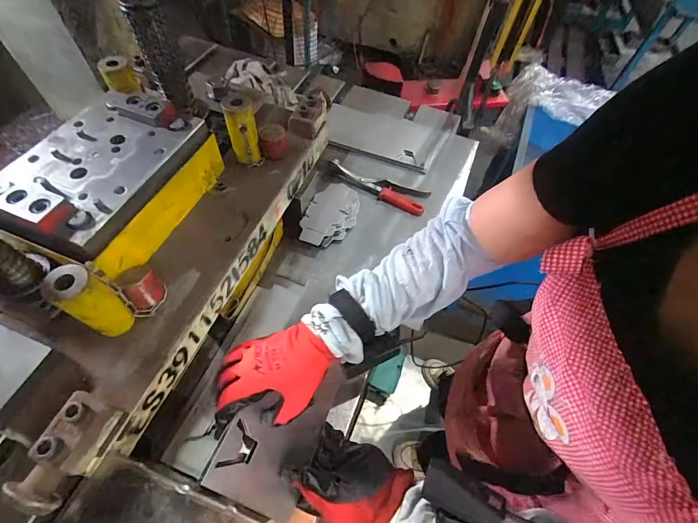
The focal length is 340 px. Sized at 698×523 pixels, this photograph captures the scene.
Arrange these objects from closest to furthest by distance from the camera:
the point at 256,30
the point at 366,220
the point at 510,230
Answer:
the point at 510,230
the point at 366,220
the point at 256,30

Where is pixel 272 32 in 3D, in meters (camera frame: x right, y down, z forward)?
(-0.487, -1.464, 2.200)

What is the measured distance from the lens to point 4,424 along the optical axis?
1.077ft

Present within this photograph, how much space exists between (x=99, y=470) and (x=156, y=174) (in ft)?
1.023

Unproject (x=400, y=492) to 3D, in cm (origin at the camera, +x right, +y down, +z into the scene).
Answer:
(5.0, 22.6, 33.7)

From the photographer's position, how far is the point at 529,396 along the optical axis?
0.355 m

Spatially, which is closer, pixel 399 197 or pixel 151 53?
pixel 151 53

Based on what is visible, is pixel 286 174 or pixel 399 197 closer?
pixel 286 174

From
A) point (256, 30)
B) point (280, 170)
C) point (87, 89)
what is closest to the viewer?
point (280, 170)

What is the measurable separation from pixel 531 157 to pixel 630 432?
5.479ft

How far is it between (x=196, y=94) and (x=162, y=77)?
0.205 meters

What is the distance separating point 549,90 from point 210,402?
1.794 meters

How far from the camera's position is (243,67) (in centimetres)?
78.3

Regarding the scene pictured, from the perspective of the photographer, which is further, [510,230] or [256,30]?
[256,30]

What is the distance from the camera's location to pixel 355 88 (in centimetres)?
89.9

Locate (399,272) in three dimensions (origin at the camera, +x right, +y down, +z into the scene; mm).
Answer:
(56, 12, 379)

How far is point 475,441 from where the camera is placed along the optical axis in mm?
525

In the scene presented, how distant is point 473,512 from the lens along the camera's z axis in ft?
0.978

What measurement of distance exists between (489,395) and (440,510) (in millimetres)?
206

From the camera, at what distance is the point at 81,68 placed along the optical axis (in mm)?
794

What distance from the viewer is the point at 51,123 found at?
1.021m

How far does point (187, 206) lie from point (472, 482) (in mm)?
463

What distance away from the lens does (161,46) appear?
42.7 centimetres
